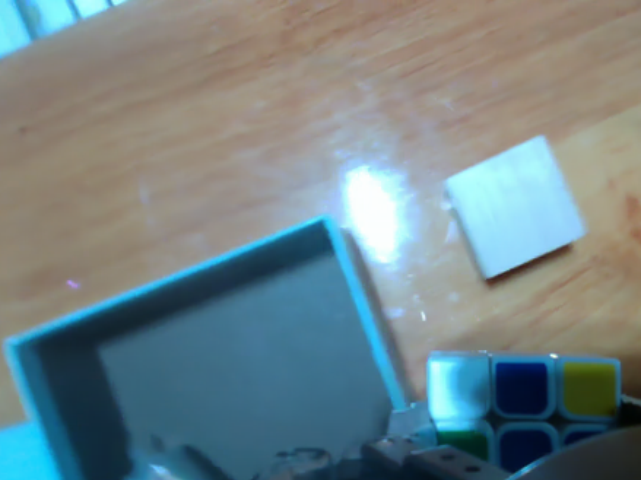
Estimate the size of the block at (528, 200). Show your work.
Physical size ~ 5.0 cm
Edges: (463, 230), (566, 184)
Size in pixels = sqrt((566 - 463)**2 + (230 - 184)**2) = 113 px
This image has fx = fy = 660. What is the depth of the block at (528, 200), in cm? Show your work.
Distance from the camera = focal length * physical size / size in pixels = 660 * 5.0 / 113 = 29.2 cm
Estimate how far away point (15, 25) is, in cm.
35.8
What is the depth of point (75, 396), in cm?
31.0
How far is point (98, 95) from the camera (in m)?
0.354
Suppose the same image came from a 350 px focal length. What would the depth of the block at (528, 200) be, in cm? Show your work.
Distance from the camera = focal length * physical size / size in pixels = 350 * 5.0 / 113 = 15.5 cm
